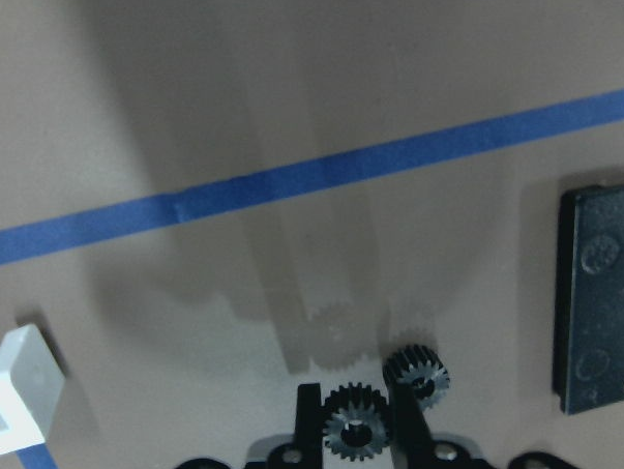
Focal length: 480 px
Input: Let me know the depth of the small black bearing gear at (354, 426). Use centimetres.
Output: 14.6 centimeters.
Input: Along the viewing direction, how far away is point (170, 390)? Use centimetres.
Output: 16.2 centimeters.
Input: Distance of point (298, 87) from the lens? Use centimetres.
Output: 13.6 centimeters.
Input: Figure out whether point (1, 77) or point (334, 398) is nearer the camera.
Output: Point (1, 77).
